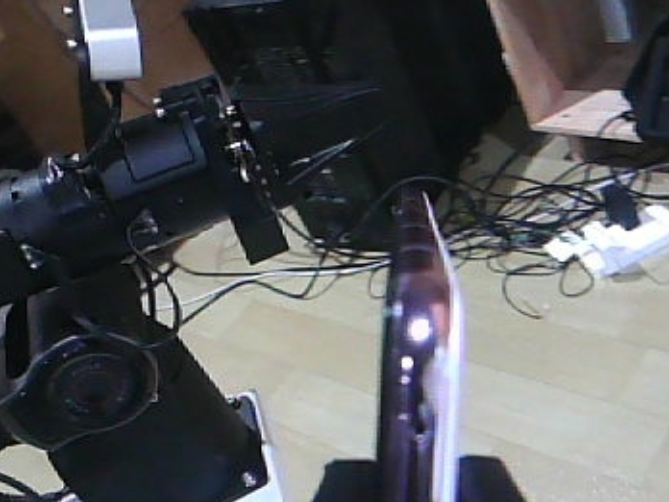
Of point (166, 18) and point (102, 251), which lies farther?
point (166, 18)

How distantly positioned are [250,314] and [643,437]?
931 millimetres

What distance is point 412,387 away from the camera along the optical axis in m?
0.103

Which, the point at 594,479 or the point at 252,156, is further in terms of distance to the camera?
the point at 594,479

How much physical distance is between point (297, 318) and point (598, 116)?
73.4 centimetres

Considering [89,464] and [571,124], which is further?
[571,124]

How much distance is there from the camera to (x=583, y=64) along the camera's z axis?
6.629ft

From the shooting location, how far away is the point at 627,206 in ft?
5.632

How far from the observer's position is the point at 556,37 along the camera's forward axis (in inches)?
76.22

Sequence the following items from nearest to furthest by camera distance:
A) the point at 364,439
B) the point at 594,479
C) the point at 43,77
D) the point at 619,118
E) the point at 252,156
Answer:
the point at 252,156, the point at 594,479, the point at 364,439, the point at 619,118, the point at 43,77

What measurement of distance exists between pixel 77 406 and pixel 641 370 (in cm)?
121.0

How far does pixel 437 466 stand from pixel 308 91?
15.94 inches

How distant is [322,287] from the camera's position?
2.011 meters

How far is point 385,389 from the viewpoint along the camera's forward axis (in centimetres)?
10.2

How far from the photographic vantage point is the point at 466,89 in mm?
2092

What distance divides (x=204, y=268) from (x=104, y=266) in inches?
71.46

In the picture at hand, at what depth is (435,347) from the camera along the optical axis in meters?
0.110

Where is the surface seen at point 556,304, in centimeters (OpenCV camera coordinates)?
(40.0, 9.7, 168.4)

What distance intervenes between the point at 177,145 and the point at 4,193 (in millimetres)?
81

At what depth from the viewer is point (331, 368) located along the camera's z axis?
1.805 metres

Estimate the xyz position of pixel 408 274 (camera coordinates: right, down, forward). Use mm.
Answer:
(9, 3, 111)

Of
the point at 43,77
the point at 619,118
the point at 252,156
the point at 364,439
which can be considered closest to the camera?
the point at 252,156

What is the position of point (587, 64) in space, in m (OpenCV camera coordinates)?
(0.543, -0.402, 2.027)
